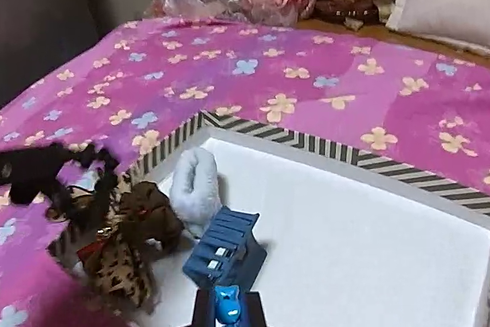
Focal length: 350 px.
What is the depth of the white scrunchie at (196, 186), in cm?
28.0
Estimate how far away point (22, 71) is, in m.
1.13
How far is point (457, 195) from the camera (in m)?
0.25
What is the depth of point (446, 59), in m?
0.48
